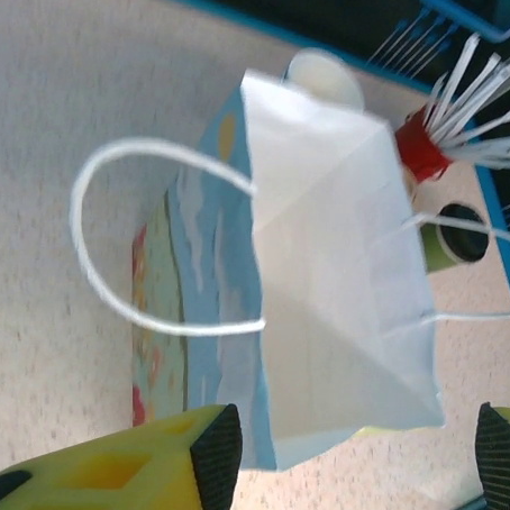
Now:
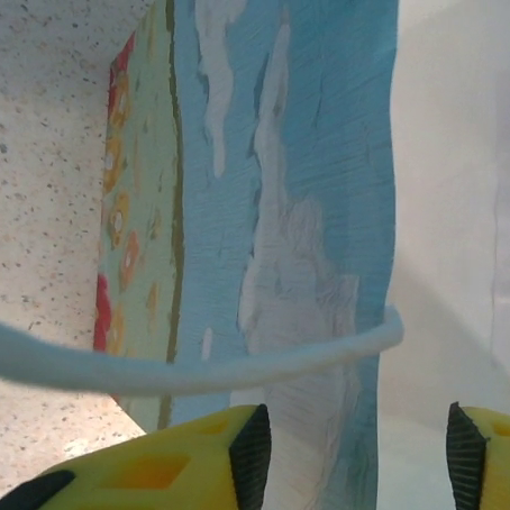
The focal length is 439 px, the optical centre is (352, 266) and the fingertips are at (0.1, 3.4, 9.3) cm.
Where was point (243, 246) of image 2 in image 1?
[214, 324]
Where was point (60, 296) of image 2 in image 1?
[107, 405]
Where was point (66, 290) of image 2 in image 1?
[112, 401]
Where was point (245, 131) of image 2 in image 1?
[209, 265]
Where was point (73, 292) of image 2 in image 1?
[116, 402]
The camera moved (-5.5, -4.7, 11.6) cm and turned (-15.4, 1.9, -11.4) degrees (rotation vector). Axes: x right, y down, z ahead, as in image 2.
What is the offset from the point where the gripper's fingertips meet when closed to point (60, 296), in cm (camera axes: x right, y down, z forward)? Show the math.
In image 1: (107, 405)
Lens distortion: small
With the camera's turn undone = (107, 405) rotated by (15.4, -1.9, 11.4) degrees = (85, 234)
Disparity in y = 234 − 296 = -62 px
Pixels from centre = 234 − 266 = -32 px
Depth = (focal length × move down − pixels from centre × move ahead) ÷ disparity = (439 × (-4.7) − (-32) × 11.6) ÷ (-62) = (-2063.3 − (-371.2)) ÷ (-62) = -1692.1 ÷ (-62) = 27.3 cm
Right of the camera ≈ -18.4 cm
Down from the camera ≈ 1.8 cm
Offset = (right, down, depth) − fingertips = (-18.4, 1.8, 27.3) − (0.1, 3.4, 9.3) = (-18.5, -1.6, 18.0) cm
Between the fingers? no
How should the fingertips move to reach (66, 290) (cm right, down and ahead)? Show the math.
In image 1: (112, 401)
Lens distortion: small
With the camera's turn undone = (112, 401) rotated by (15.4, -1.9, 11.4) degrees = (90, 231)
Disparity in y = 231 − 290 = -59 px
Pixels from centre = 231 − 266 = -35 px
Depth = (focal length × move down − pixels from centre × move ahead) ÷ disparity = (439 × (-4.7) − (-35) × 11.6) ÷ (-59) = (-2063.3 − (-406)) ÷ (-59) = -1657.3 ÷ (-59) = 28.1 cm
Right of the camera ≈ -18.6 cm
Down from the camera ≈ 1.5 cm
Offset = (right, down, depth) − fingertips = (-18.6, 1.5, 28.1) − (0.1, 3.4, 9.3) = (-18.7, -1.9, 18.8) cm
Between the fingers? no
